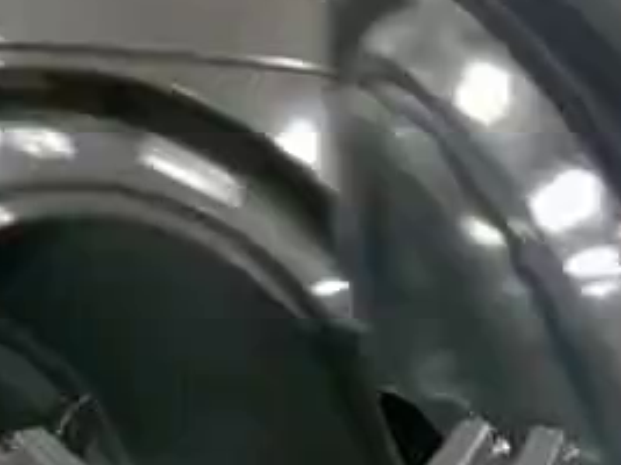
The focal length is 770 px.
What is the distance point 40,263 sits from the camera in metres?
0.467

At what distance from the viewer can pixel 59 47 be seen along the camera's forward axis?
50.5 centimetres

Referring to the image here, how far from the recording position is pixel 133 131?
1.726 ft

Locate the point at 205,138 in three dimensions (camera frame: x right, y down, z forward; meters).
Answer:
(-0.078, -0.069, 0.558)

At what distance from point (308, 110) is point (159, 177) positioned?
16.3 cm

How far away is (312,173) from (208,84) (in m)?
0.105

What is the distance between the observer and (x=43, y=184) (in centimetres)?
47.3

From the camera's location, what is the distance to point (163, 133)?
540 mm

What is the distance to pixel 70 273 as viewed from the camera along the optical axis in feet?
1.577

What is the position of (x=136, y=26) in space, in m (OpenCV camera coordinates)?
(-0.130, -0.152, 0.556)

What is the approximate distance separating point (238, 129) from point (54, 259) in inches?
6.84

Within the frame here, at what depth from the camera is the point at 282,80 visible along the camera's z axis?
640 mm

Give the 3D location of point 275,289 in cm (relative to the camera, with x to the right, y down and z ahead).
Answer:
(-2.8, 4.2, 56.3)

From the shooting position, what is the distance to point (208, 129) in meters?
0.560

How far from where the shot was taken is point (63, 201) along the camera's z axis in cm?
47.8
